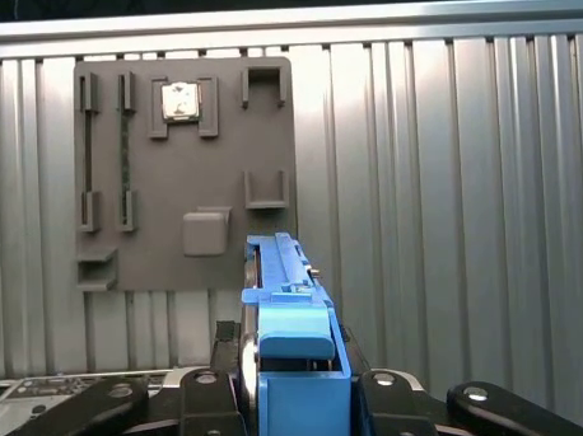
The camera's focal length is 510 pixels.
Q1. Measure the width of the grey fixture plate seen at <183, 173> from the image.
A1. 20.3 centimetres

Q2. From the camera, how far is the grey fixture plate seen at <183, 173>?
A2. 47.5 centimetres

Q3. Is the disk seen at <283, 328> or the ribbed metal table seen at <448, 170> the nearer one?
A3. the disk

